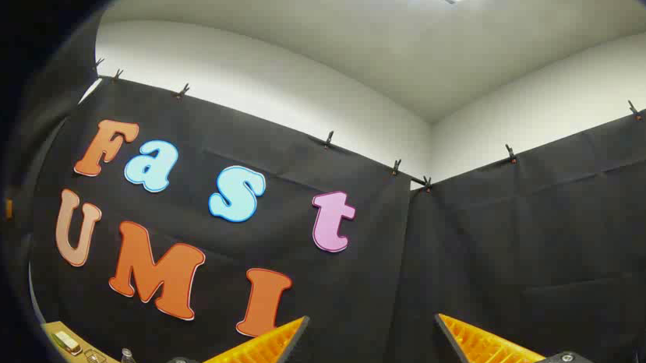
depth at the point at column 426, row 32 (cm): 140.7
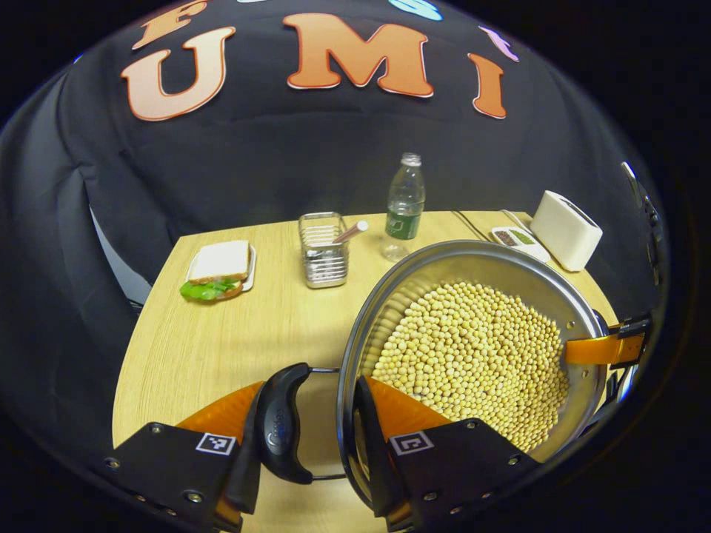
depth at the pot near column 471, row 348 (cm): 19.7
